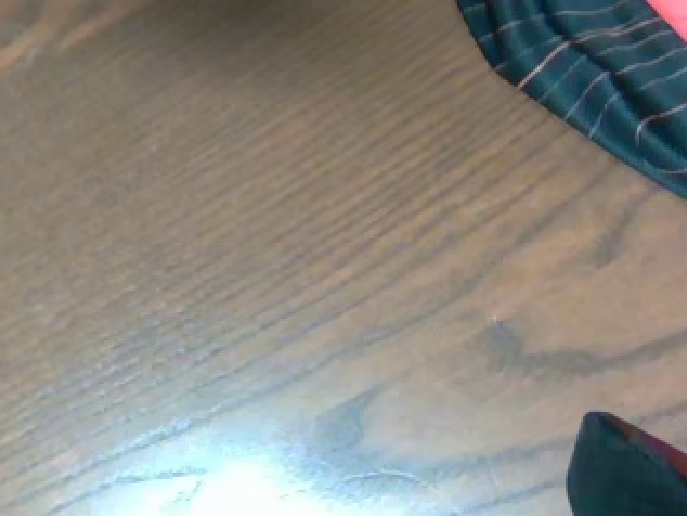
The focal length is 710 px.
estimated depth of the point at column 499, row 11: 0.27 m
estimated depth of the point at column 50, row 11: 0.27 m
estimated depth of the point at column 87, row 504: 0.28 m
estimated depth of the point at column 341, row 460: 0.28 m
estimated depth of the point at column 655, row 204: 0.29 m
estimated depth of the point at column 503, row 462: 0.29 m
